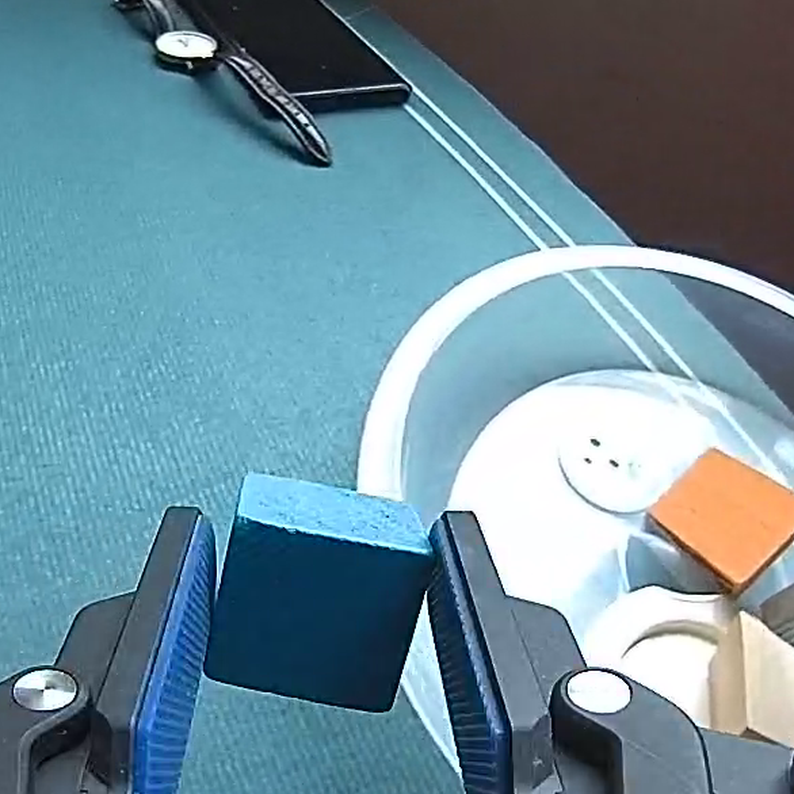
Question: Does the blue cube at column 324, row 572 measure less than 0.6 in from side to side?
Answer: Nope.

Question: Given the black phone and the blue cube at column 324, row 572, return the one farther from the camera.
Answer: The black phone.

